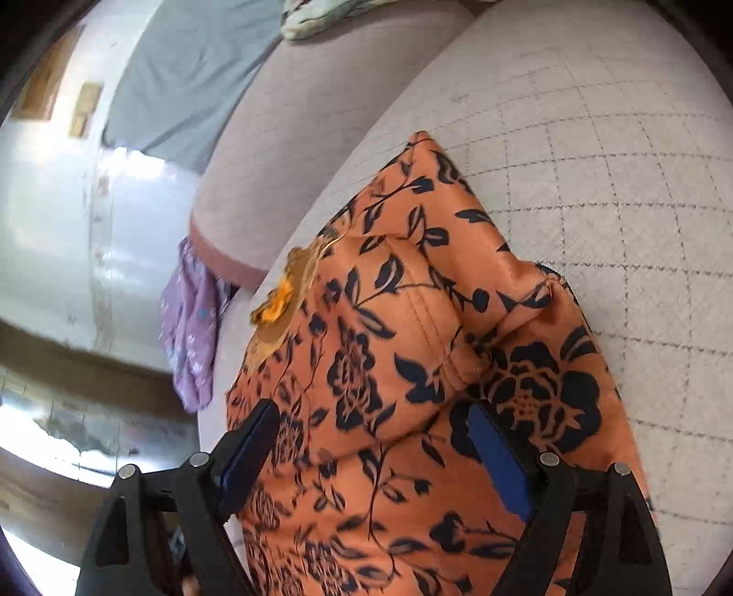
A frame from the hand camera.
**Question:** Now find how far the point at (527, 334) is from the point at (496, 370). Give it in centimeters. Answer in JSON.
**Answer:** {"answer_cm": 2.4}

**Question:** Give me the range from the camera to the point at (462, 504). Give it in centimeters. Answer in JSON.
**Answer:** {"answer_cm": 11.5}

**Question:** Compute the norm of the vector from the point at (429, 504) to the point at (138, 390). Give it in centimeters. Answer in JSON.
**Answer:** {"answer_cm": 134.4}

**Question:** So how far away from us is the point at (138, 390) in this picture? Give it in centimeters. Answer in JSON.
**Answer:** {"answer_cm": 91.8}

